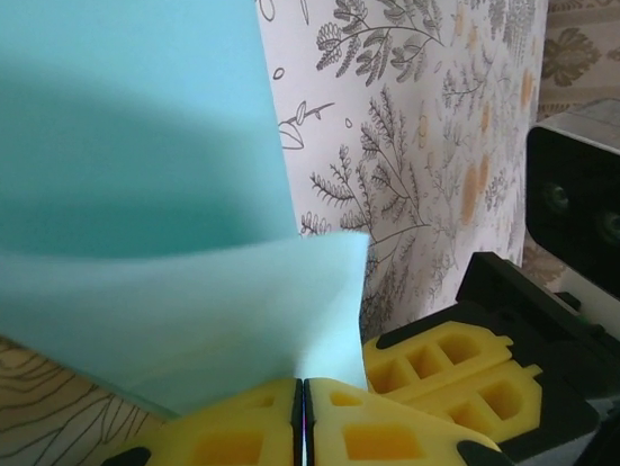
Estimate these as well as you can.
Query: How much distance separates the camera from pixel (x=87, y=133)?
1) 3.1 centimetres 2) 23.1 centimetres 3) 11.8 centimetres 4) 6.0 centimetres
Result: 4) 6.0 centimetres
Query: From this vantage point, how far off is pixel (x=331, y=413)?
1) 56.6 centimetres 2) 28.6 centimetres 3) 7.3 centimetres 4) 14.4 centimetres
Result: 3) 7.3 centimetres
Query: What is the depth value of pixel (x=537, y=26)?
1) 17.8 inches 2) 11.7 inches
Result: 1) 17.8 inches
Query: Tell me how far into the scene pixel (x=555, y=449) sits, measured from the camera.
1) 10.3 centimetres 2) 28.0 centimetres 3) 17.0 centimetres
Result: 1) 10.3 centimetres
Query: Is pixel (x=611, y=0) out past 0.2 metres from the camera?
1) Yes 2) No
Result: 1) Yes
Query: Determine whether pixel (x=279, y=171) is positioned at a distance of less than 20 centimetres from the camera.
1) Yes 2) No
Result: 1) Yes
